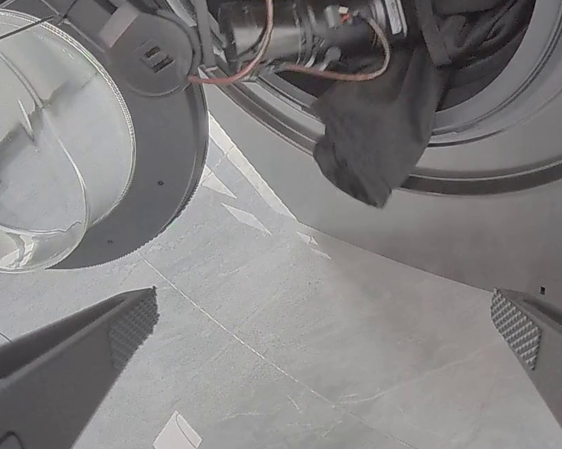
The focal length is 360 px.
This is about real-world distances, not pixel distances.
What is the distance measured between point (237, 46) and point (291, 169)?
0.27 meters

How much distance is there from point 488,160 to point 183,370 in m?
0.54

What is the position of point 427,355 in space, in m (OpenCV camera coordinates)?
(0.177, 0.171, 0.438)

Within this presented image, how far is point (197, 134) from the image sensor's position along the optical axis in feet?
1.33

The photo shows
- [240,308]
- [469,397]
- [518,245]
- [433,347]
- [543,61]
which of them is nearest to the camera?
[543,61]

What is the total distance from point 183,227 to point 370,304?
18.05 inches

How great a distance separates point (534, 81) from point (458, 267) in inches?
11.94

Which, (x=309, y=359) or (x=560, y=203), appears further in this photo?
(x=309, y=359)

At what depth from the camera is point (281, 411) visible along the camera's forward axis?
48.3 cm

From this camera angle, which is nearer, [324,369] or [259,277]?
[324,369]

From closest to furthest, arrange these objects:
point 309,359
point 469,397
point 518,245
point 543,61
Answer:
point 543,61 < point 518,245 < point 469,397 < point 309,359

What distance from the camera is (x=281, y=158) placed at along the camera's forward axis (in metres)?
0.47

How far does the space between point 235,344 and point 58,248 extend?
0.981 feet

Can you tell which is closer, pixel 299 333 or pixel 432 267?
pixel 432 267

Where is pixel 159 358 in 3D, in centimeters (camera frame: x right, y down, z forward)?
(-20.7, 23.7, 62.2)

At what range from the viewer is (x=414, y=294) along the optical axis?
1.614ft

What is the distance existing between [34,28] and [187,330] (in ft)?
1.68

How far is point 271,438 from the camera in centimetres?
46.5

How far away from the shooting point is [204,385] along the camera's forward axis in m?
0.56

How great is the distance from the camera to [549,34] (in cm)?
13.1

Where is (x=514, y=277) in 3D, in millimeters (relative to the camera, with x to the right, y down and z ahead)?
(253, 73, 362)

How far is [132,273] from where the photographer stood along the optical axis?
79.4cm

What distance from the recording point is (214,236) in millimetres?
748
